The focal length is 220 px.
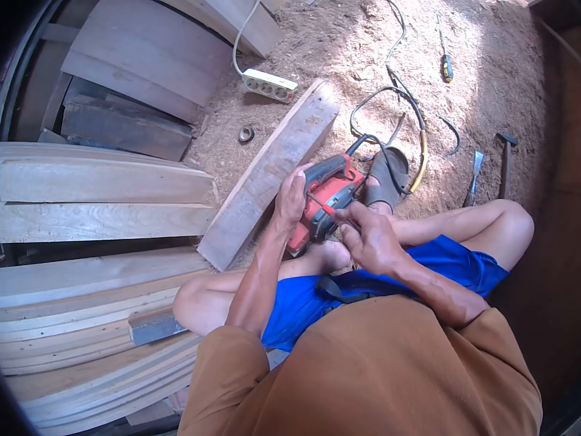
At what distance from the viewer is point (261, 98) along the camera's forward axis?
59.2 centimetres

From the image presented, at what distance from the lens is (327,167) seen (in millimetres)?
450

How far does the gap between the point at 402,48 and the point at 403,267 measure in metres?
0.634

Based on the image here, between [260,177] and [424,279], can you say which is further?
[260,177]

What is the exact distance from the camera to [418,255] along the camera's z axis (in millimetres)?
409

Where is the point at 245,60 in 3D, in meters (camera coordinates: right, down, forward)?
(-0.154, -0.495, 0.571)

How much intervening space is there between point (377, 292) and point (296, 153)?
355mm

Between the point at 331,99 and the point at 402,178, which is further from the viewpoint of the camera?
the point at 402,178

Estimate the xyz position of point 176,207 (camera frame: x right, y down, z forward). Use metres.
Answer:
(-0.318, -0.029, 0.564)

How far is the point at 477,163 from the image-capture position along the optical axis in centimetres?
48.0

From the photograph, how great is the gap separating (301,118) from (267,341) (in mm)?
521

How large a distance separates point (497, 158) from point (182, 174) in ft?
3.061

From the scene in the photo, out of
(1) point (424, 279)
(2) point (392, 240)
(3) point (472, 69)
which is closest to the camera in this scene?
(1) point (424, 279)

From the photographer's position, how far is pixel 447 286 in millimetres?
270

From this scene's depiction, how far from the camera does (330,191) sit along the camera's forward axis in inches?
19.63

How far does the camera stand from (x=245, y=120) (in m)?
0.622

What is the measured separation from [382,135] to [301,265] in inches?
15.90

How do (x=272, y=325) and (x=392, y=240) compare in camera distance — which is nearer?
(x=392, y=240)

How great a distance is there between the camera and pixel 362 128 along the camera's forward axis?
0.551 meters

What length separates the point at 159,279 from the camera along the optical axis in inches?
21.47

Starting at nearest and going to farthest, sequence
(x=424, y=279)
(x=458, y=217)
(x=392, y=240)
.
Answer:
1. (x=424, y=279)
2. (x=392, y=240)
3. (x=458, y=217)

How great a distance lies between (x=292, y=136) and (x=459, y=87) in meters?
0.546

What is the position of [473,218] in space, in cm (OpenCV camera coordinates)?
(37.5, 0.0, 34.7)
